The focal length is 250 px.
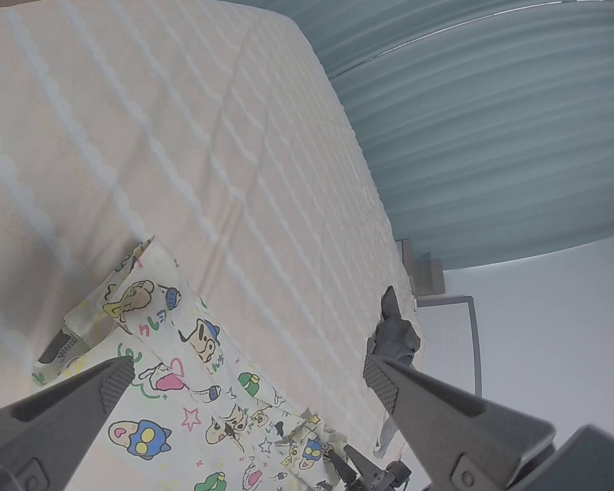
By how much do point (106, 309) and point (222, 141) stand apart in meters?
0.288

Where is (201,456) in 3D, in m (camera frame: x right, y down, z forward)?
(-0.096, 0.223, 0.191)

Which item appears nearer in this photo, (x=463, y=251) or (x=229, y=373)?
(x=229, y=373)

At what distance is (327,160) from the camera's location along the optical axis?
726mm

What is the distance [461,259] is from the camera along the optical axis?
1903 millimetres

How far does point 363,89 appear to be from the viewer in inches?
47.56

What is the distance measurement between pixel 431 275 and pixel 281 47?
185.4cm

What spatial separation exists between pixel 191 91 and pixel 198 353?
0.345 meters

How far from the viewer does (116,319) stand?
140 millimetres

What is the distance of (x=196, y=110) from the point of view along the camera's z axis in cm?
29.5

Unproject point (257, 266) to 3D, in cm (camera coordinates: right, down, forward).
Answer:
(-7.2, 3.2, 35.6)

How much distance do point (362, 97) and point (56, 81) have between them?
1.401 metres

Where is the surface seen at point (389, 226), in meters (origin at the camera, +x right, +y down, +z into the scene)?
(0.477, -0.108, 1.426)

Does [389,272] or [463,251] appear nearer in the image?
[389,272]

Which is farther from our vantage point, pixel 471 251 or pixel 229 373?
pixel 471 251

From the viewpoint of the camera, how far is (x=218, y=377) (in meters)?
0.221

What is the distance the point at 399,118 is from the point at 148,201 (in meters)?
1.428

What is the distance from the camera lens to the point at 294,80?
2.130ft

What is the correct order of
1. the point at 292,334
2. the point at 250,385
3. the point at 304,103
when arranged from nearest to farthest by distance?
the point at 250,385, the point at 292,334, the point at 304,103

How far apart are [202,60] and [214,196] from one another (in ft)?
0.827

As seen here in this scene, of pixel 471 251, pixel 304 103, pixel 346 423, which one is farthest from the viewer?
pixel 471 251

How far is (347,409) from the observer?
57.8 cm

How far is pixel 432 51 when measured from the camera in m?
0.988
